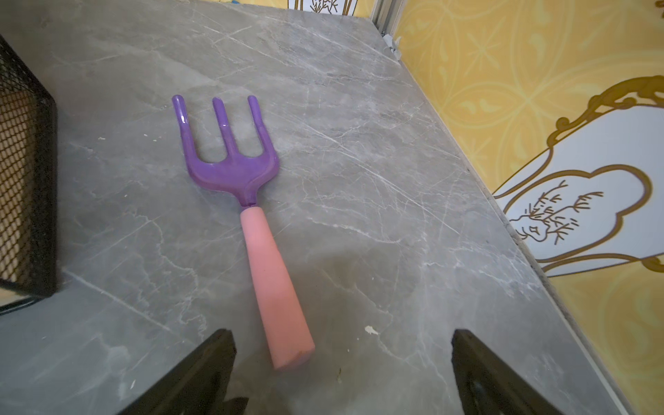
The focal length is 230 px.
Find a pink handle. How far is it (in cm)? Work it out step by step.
Position in the image: (284, 323)
Opposite edges: (255, 291), (291, 282)
Apparent size = sqrt((291 - 255)^2 + (291 - 282)^2) = 37 px
Physical size: about 2.3 cm
Depth = focal length * physical size / apparent size = 230 * 2.3 / 37 = 14.3 cm
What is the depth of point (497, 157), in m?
0.314
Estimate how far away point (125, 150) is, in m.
0.186
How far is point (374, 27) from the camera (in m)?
0.410
